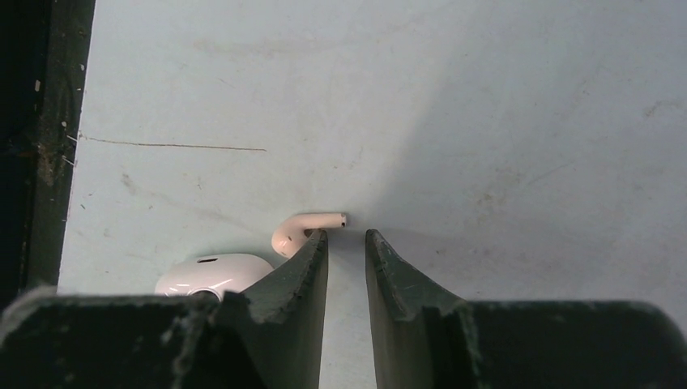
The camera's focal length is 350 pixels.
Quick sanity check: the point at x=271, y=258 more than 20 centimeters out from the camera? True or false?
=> False
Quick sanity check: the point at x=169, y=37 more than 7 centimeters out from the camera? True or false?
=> True
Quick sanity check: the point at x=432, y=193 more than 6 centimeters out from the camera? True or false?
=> True
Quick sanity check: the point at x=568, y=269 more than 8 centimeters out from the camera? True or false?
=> True
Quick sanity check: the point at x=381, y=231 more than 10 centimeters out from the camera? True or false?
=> True
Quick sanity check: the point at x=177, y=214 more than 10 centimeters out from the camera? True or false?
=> True
